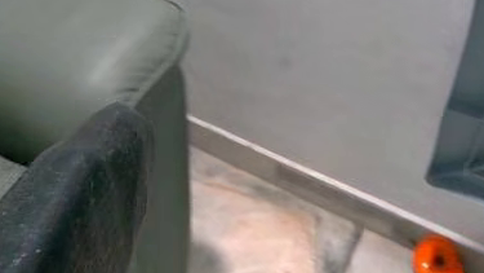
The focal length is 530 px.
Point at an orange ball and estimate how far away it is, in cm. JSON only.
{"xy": [436, 260], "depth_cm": 98.4}
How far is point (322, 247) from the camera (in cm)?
103.9
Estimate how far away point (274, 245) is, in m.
1.041
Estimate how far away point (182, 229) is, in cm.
81.3
